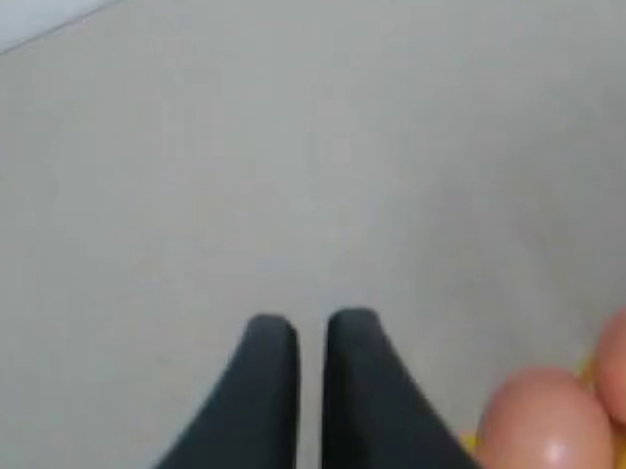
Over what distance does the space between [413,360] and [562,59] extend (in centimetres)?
20.0

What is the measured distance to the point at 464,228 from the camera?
0.478 m

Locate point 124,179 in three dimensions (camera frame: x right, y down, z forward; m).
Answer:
(-0.118, -0.034, 0.605)

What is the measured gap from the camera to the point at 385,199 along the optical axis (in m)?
0.512

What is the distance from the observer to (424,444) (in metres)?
0.089

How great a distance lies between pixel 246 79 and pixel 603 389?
358 millimetres

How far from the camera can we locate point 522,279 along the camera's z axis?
446 millimetres

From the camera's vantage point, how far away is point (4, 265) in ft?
1.939

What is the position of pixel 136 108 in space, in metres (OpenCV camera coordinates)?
(-0.120, -0.085, 0.650)

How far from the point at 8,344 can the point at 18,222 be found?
0.319 ft

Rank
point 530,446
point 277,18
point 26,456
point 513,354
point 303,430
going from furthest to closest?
point 277,18 → point 26,456 → point 513,354 → point 530,446 → point 303,430

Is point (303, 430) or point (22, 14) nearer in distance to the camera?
point (303, 430)

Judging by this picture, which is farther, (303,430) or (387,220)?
(387,220)

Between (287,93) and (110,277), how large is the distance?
157 millimetres

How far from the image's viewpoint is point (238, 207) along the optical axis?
54.9 centimetres

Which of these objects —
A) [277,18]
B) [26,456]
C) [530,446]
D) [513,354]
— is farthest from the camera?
[277,18]

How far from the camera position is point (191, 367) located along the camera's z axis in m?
0.486

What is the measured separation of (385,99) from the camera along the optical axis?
564 mm

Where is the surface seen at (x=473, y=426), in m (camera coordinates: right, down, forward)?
(0.066, 0.078, 0.409)

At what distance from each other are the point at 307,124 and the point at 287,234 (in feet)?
0.278

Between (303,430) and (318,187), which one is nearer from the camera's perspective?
(303,430)

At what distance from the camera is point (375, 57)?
0.592 m

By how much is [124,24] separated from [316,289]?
33.9 centimetres
